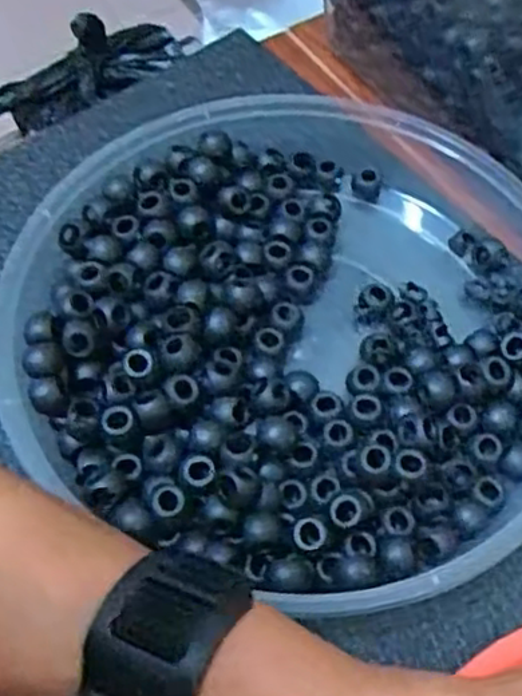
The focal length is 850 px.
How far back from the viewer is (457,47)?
1.234ft

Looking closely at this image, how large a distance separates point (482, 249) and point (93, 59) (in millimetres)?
580

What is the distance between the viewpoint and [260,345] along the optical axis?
0.357 m

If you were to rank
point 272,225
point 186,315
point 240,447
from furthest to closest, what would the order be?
1. point 272,225
2. point 186,315
3. point 240,447

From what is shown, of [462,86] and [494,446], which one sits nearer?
[494,446]

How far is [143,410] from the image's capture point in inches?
12.84

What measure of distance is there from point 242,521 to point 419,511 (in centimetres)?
6.8

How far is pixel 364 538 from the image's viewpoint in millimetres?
314

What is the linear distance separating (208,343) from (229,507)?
7.3 centimetres

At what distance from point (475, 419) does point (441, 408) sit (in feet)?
0.053

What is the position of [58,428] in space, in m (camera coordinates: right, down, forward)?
(-0.078, 0.031, 0.336)

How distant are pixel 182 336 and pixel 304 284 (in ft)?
0.217

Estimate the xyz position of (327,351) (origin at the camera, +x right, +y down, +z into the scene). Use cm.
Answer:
(2.9, 0.1, 36.6)

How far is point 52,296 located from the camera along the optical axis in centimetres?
35.2

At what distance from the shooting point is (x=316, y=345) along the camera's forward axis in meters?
0.369

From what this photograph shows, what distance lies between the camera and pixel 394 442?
0.331 meters

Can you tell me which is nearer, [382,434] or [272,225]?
[382,434]

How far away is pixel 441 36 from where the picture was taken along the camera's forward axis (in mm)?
383

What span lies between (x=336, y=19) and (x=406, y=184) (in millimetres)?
117

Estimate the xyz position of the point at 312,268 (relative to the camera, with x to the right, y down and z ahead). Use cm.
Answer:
(2.3, -3.6, 38.3)

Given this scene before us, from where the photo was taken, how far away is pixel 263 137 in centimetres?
40.3

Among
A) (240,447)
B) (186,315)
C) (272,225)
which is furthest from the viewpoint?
(272,225)
